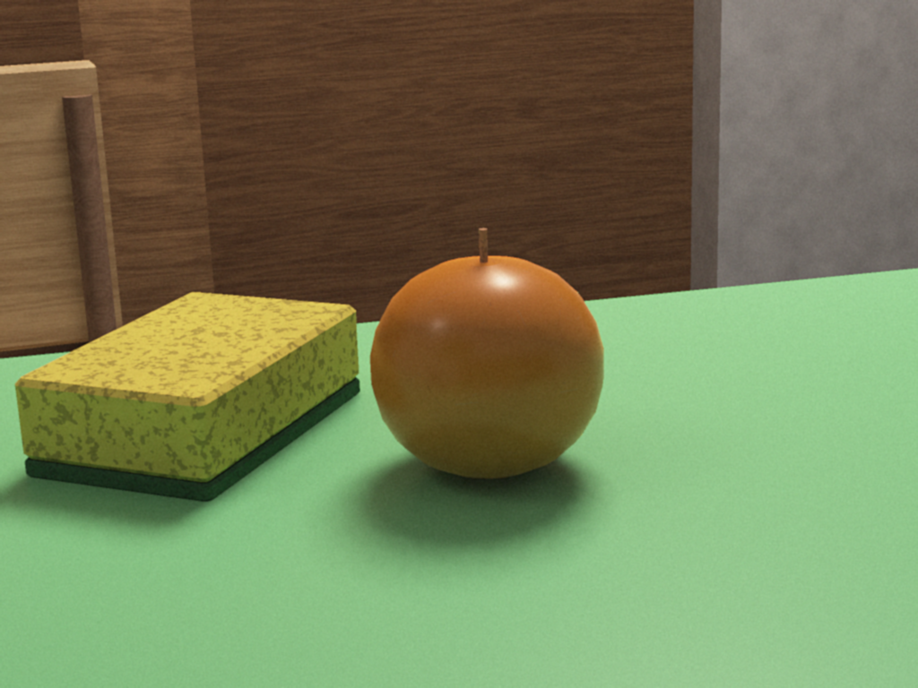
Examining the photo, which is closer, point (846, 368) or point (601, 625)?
point (601, 625)

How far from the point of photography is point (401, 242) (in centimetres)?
275.4

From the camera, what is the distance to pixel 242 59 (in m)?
2.582

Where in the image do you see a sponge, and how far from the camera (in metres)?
(188,394), 0.468 metres

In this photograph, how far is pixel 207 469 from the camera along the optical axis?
470mm

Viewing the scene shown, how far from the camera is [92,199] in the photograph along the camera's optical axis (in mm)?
1487

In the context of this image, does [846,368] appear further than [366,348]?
No

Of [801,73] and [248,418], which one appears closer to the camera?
[248,418]

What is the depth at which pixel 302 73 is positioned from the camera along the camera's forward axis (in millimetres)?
2619

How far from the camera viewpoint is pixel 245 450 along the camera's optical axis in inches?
19.24

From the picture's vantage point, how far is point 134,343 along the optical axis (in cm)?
52.0

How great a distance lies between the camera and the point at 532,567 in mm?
423

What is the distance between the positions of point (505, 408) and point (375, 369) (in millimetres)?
45

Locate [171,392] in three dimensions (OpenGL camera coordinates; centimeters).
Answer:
(-8.6, -1.5, -47.0)

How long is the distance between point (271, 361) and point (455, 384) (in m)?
0.079

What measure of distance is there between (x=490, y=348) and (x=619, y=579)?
3.04 inches

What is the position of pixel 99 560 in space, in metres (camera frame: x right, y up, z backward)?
(-0.100, -0.060, -0.437)

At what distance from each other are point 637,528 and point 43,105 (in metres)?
1.142
